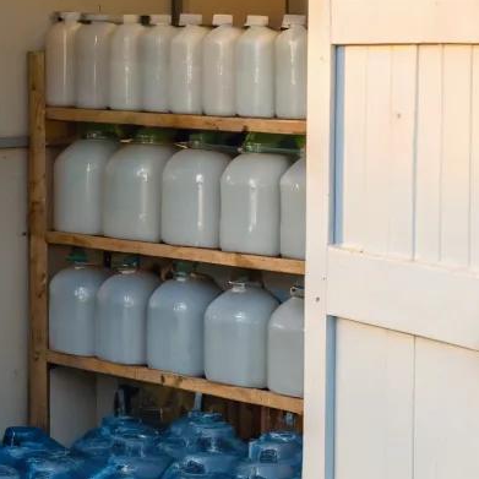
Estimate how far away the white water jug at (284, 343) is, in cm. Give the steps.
Opposite edges: (292, 290), (290, 397)
Physical size ~ 37.2 cm
Apparent size = sqrt((292 - 290)**2 + (397 - 290)**2) = 107 px
Focal length ~ 1630 px
Distance = focal length * physical size / apparent size = 1630 * 37.2 / 107 = 566.7 cm
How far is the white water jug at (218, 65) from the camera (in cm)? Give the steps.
Opposite edges: (222, 14), (217, 116)
Physical size ~ 37.7 cm
Apparent size = sqrt((222 - 217)**2 + (116 - 14)**2) = 102 px
Distance = focal length * physical size / apparent size = 1630 * 37.7 / 102 = 602.5 cm
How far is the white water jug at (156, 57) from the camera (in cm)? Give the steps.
Opposite edges: (157, 15), (152, 112)
Physical size ~ 38.3 cm
Apparent size = sqrt((157 - 152)**2 + (112 - 15)**2) = 97 px
Distance = focal length * physical size / apparent size = 1630 * 38.3 / 97 = 643.6 cm
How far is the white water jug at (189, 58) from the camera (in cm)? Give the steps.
Opposite edges: (189, 14), (184, 115)
Physical size ~ 38.6 cm
Apparent size = sqrt((189 - 184)**2 + (115 - 14)**2) = 101 px
Distance = focal length * physical size / apparent size = 1630 * 38.6 / 101 = 623.0 cm
